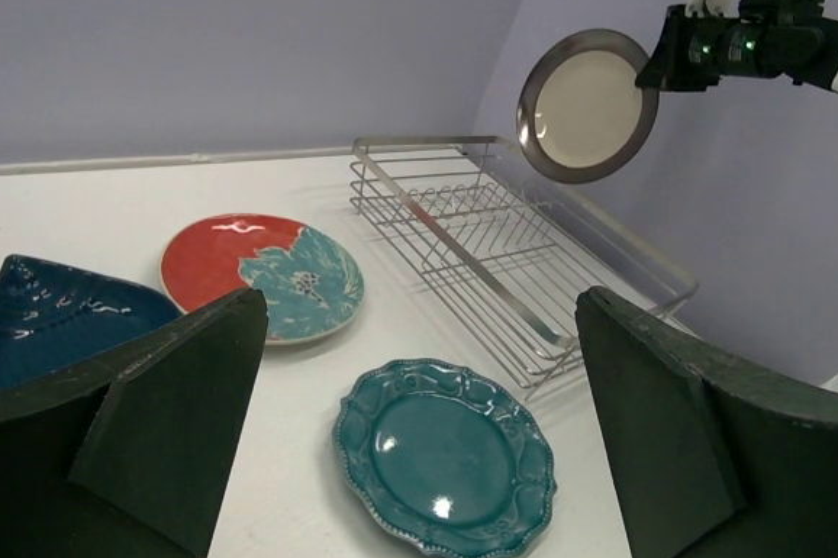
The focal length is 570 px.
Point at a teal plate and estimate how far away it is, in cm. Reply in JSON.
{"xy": [447, 460], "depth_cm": 50.2}
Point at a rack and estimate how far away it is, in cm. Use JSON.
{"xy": [505, 242], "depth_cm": 87.8}
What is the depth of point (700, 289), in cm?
88.1
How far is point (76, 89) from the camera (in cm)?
65.7
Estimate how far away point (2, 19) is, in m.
0.574
